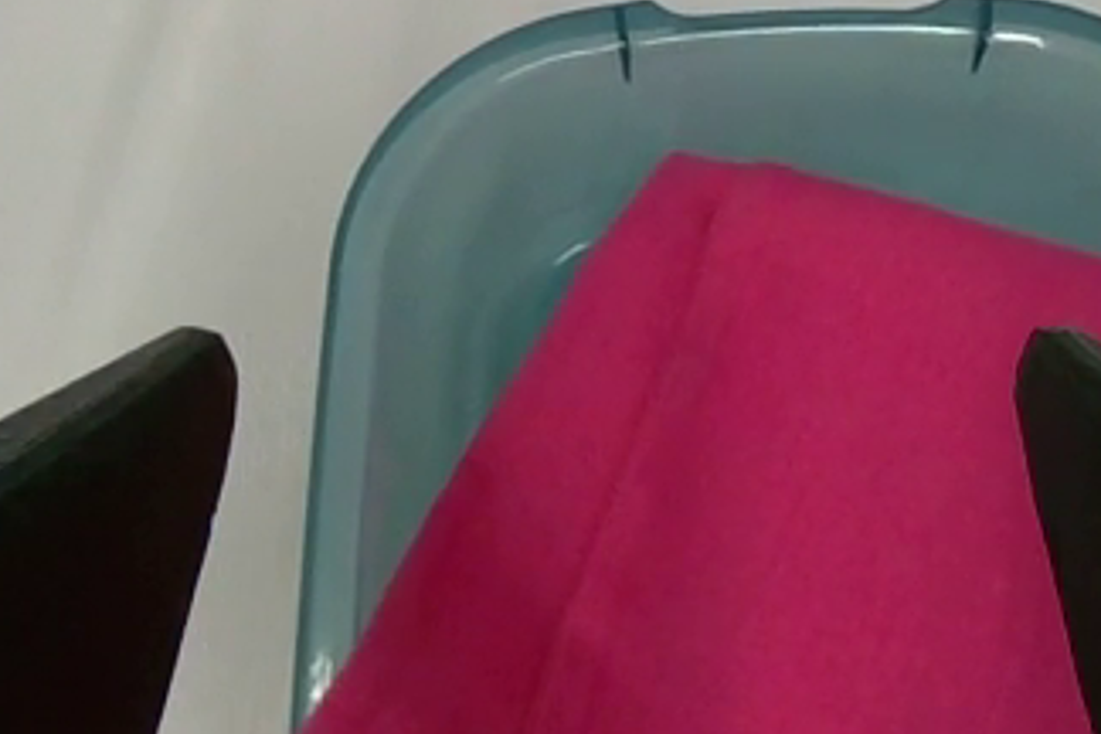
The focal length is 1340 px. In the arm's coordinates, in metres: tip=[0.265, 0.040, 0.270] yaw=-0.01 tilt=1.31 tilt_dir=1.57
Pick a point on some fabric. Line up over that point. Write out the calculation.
Fabric: at (705, 691)
Where the gripper would land: (646, 600)
Gap right in the picture ≈ 0.014 m
Gap up in the picture ≈ -0.022 m
Picture right, in the arm's axes = (cos(yaw), sin(yaw)) = (cos(-0.01), sin(-0.01)) = (1.000, -0.010)
Picture up, in the arm's axes = (-sin(yaw), cos(yaw)) = (0.010, 1.000)
Move = gap right × picture right + gap up × picture up = 0.014 × (1.000, -0.010) + (-0.022) × (0.010, 1.000) = (0.014, -0.022) m
New position = tip + move = (0.265, 0.040) + (0.014, -0.022) = (0.279, 0.018) m
Length of the move = √(0.014² + (-0.022)²) = 0.026 m
Lined up to begin with (within 0.02 m)? 0.026 ≥ 0.02, so no
